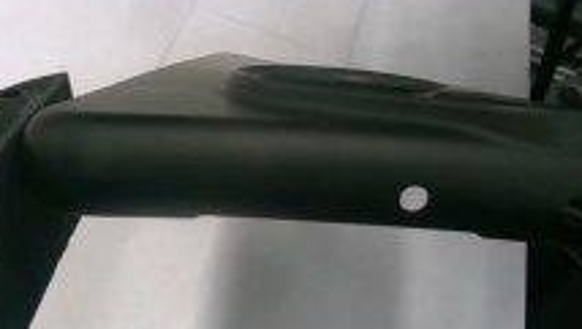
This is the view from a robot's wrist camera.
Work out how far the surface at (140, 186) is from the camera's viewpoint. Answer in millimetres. roughly 77 millimetres
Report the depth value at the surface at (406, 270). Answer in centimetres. roughly 26.9 centimetres
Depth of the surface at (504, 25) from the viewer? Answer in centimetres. roughly 38.8 centimetres
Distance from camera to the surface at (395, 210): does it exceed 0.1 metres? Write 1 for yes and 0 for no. 0
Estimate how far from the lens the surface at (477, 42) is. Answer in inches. roughly 14.6 inches
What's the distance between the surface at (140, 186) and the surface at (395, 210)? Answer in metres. roughly 0.033 metres
